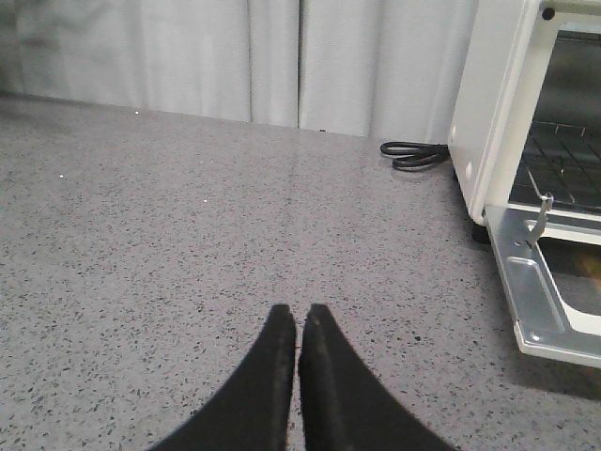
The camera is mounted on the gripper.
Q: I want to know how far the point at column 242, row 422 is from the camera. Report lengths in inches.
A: 2.6 in
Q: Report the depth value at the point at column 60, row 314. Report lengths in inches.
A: 11.5 in
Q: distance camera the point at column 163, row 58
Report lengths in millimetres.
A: 678 mm
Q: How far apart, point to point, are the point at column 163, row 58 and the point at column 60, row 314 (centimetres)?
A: 48.1 cm
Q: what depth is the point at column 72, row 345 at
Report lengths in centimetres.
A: 26.9 cm
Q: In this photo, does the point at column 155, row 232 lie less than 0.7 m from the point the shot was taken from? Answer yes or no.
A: yes
